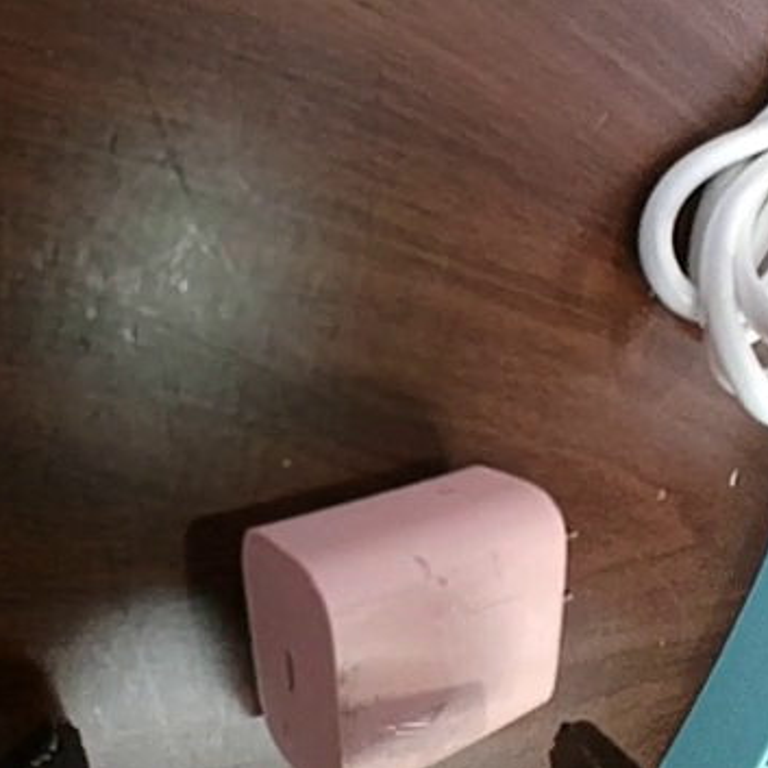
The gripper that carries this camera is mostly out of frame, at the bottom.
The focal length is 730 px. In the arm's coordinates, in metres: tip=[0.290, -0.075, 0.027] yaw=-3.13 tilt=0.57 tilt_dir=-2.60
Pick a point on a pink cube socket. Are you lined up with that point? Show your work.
Pink cube socket: at (405, 608)
Where the gripper would land: (317, 765)
Offset right in the picture ≈ 0.009 m
Offset up in the picture ≈ 0.025 m
Picture right, in the arm's axes = (cos(yaw), sin(yaw)) = (cos(-3.13), sin(-3.13)) = (-1.000, -0.012)
Picture up, in the arm's axes = (-sin(yaw), cos(yaw)) = (0.012, -1.000)
Move = offset right × picture right + offset up × picture up = 0.009 × (-1.000, -0.012) + 0.025 × (0.012, -1.000) = (-0.009, -0.025) m
New position = tip + move = (0.290, -0.075) + (-0.009, -0.025) = (0.281, -0.100) m
Distance to move = √((-0.009)² + (-0.025)²) = 0.027 m
Lined up (within 0.02 m)? 0.027 ≥ 0.02, so no
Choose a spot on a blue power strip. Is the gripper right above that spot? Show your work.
Blue power strip: at (734, 756)
Where the gripper would land: (317, 765)
Offset right in the picture ≈ 0.149 m
Offset up in the picture ≈ -0.071 m
Picture right, in the arm's axes = (cos(yaw), sin(yaw)) = (cos(-3.13), sin(-3.13)) = (-1.000, -0.012)
Picture up, in the arm's axes = (-sin(yaw), cos(yaw)) = (0.012, -1.000)
Move = offset right × picture right + offset up × picture up = 0.149 × (-1.000, -0.012) + (-0.071) × (0.012, -1.000) = (-0.150, 0.069) m
New position = tip + move = (0.290, -0.075) + (-0.150, 0.069) = (0.140, -0.006) m
Distance to move = √((-0.150)² + 0.069²) = 0.165 m
Lined up (within 0.02 m)? 0.165 ≥ 0.02, so no
